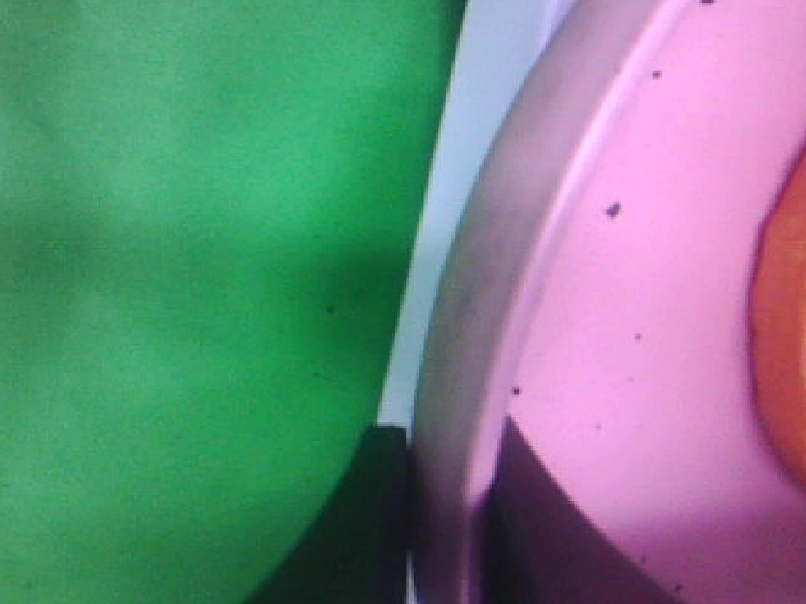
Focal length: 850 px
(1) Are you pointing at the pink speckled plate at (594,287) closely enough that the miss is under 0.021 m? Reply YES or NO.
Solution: NO
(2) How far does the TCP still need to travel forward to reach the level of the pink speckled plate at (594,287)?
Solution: approx. 1.4 cm
